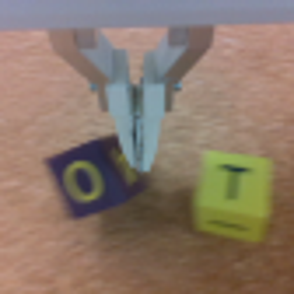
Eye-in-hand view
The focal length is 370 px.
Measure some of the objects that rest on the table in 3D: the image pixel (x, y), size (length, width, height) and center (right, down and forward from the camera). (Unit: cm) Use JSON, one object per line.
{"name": "yellow letter block", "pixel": [232, 201], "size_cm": [4.7, 4.2, 3.6], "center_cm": [4.9, 2.3, 20.3]}

